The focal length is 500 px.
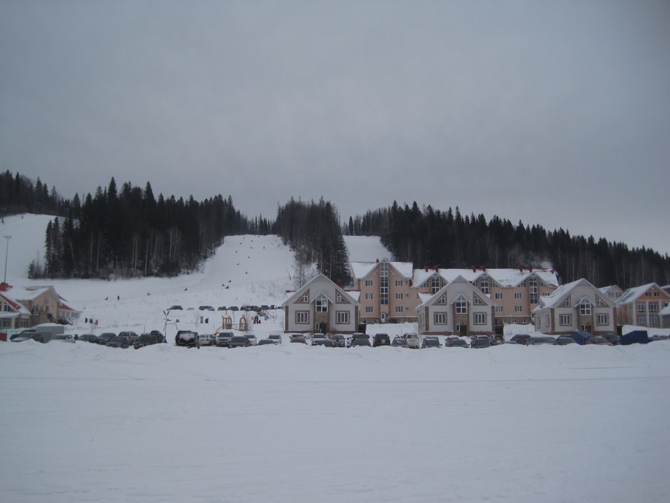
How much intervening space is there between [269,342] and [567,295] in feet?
131

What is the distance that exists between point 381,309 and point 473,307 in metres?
15.9

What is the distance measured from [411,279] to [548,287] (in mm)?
20313

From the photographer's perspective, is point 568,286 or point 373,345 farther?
point 568,286

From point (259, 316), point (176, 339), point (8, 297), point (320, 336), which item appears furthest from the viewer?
point (259, 316)

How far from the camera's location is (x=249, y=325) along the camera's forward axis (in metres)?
56.8

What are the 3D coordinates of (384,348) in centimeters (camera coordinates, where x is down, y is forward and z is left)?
(518, 2708, -268)

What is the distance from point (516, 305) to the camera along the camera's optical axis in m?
73.8

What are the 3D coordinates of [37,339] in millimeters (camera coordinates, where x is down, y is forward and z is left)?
(5495, 31422, 18526)

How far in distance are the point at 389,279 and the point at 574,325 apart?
2453 centimetres

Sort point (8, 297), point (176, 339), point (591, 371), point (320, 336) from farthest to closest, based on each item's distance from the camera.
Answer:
point (8, 297) → point (320, 336) → point (176, 339) → point (591, 371)

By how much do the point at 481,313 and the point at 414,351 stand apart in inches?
1383

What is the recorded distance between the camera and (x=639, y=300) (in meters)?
72.4

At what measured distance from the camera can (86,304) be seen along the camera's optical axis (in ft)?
244

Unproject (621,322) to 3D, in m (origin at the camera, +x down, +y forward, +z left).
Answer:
(10.33, 73.62, -41.78)

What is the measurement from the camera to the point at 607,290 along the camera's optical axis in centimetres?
7756

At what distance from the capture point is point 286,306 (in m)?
55.7

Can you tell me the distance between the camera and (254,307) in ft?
234

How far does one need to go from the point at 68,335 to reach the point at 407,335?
1014 inches

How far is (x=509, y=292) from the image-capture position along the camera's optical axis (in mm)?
73750

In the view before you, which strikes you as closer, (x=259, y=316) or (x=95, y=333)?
(x=95, y=333)

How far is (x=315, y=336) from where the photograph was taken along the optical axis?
44.5m

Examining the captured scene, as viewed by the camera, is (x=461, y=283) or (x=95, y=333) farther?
(x=461, y=283)
